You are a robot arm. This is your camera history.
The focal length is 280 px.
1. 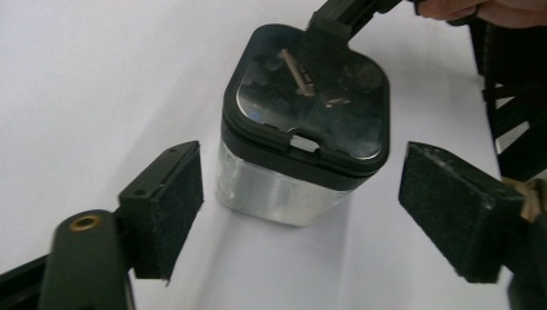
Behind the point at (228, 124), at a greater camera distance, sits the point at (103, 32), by 113mm.
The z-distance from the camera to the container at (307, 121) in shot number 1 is 115mm.
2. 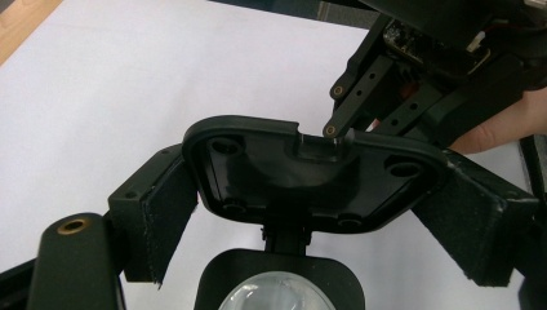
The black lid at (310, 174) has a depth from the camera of 79mm.
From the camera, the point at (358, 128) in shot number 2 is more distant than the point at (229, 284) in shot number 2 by 32mm.
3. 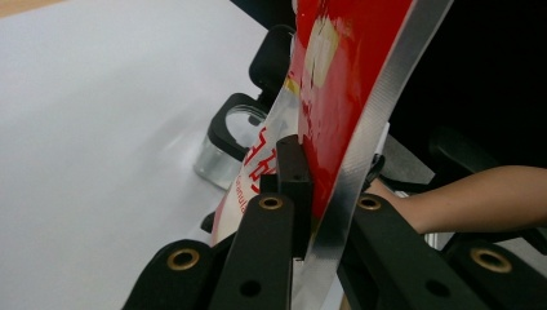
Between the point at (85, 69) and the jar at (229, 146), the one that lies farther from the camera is the point at (85, 69).
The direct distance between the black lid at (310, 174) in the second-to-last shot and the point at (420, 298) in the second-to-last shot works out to 182mm.
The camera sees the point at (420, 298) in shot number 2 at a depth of 201mm.
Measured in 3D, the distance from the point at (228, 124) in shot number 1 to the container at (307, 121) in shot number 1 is 33mm.
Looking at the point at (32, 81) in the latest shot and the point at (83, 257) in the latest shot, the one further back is the point at (32, 81) in the latest shot.
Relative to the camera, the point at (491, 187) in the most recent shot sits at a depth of 340mm.
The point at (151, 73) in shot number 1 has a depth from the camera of 218mm.
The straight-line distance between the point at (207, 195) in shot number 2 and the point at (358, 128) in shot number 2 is 96mm.
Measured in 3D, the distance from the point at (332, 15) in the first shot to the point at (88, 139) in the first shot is 172mm.
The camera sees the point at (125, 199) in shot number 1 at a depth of 67mm.
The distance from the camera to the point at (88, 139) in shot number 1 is 180mm.
